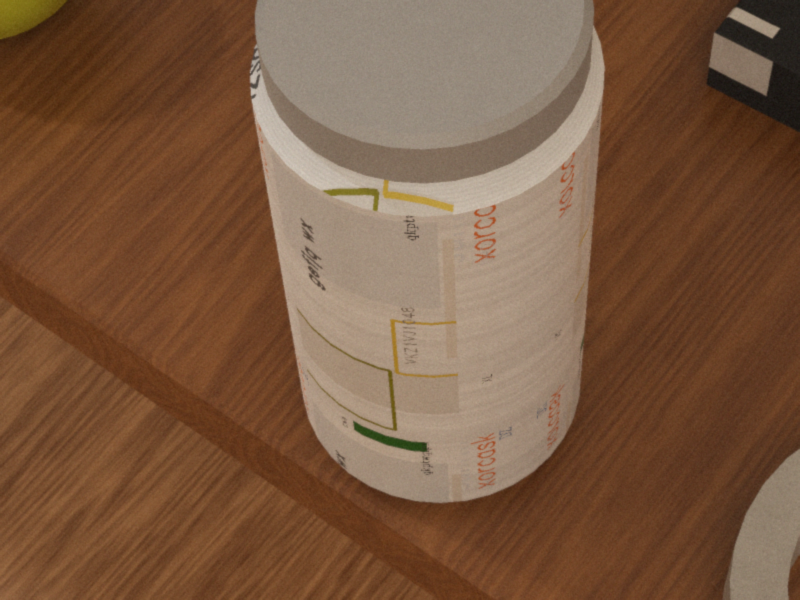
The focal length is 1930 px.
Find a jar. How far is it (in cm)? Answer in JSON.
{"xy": [433, 227], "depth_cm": 37.5}
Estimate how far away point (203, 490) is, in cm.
141.8
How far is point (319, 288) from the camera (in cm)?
41.2
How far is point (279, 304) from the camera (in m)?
0.519
